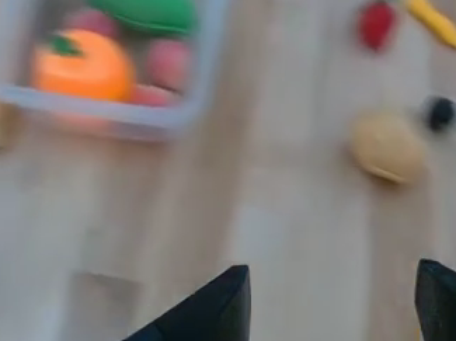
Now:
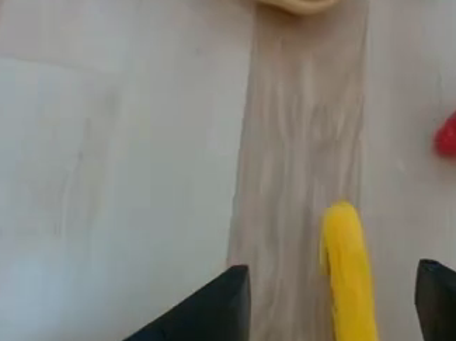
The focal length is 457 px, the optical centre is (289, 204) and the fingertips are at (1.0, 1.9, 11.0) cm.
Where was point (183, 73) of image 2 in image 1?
[336, 217]
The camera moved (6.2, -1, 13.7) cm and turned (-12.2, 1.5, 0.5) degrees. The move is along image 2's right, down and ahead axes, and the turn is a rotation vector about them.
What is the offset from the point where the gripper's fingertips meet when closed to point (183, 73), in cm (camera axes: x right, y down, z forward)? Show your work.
Same point in image 1: (336, 217)
Lens distortion: small
Without the rotation = (336, 217) rotated by (12.2, -1.5, -0.5) degrees = (324, 118)
Shift in x = 324 - 183 = 141 px
Pixels from centre = 324 - 289 = 35 px
Depth = (focal length * move right - pixels from centre * move ahead) / shift = (457 * 6.2 - 35 * 13.7) / 141 = (2833.4 - 479.5) / 141 = 2353.9 / 141 = 16.7 cm
Right of the camera = (x - centre x) * depth / focal length = (183 - 289) * 16.7 / 457 = -3.9 cm
Down from the camera = (y - centre y) * depth / focal length = (73 - 204) * 16.7 / 457 = -4.8 cm
Offset = (right, down, depth) - fingertips = (-3.9, -4.8, 16.7) - (1.0, 1.9, 11.0) = (-4.9, -6.7, 5.7) cm
Would closing now pinch that exact spot? no
